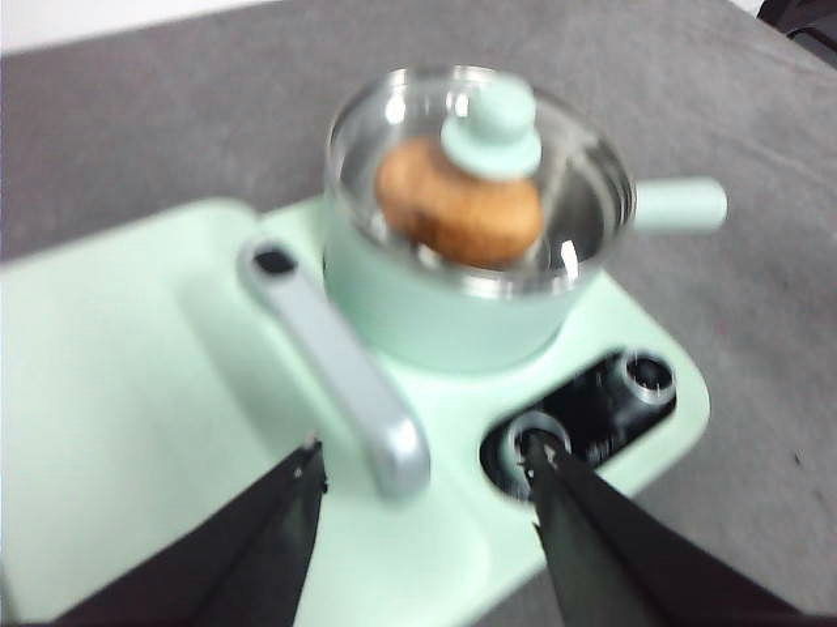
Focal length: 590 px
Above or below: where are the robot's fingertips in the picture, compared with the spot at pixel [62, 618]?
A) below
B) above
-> B) above
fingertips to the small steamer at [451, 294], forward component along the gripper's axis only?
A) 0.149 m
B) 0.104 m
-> A) 0.149 m
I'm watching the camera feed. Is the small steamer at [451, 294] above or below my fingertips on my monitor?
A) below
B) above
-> B) above
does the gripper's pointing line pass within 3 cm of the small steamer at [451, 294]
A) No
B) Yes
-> B) Yes
